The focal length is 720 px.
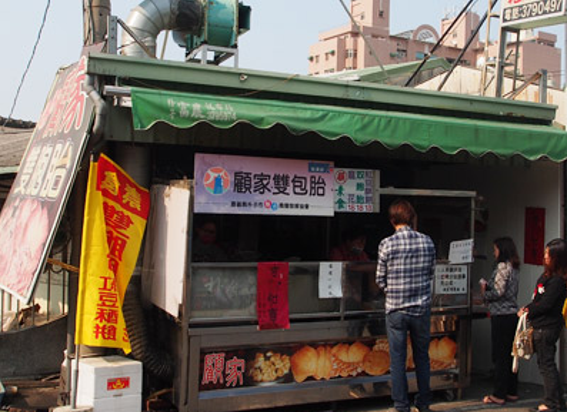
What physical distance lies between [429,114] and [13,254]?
187 inches

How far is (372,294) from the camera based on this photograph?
7.69m

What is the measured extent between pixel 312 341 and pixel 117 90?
9.98ft

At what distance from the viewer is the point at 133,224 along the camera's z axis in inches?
273

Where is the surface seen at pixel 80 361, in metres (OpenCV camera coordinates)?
(-1.85, 1.42, 6.92)

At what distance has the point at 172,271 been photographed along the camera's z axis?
691 centimetres

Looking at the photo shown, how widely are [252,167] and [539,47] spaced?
54.2 m

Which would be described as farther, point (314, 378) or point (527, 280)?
point (527, 280)

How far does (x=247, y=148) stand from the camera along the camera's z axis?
8102 millimetres

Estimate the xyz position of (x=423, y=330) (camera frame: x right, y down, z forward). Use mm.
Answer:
(1340, 1191, 6885)

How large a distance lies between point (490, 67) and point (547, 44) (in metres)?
51.8

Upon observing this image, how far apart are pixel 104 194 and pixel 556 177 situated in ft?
17.2

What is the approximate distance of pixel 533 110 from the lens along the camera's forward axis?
8958 millimetres

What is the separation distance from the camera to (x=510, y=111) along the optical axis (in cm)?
882

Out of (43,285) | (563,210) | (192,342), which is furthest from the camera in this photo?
(43,285)

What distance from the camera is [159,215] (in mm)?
7273

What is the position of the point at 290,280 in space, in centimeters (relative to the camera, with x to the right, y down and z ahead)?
(8, 74, 726)

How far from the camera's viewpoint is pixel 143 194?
7129mm

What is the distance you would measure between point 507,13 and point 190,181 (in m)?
5.18

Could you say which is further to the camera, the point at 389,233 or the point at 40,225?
the point at 389,233

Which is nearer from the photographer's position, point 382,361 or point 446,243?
point 382,361

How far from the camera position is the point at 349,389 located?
7410mm

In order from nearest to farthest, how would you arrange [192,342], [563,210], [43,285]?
[192,342]
[563,210]
[43,285]
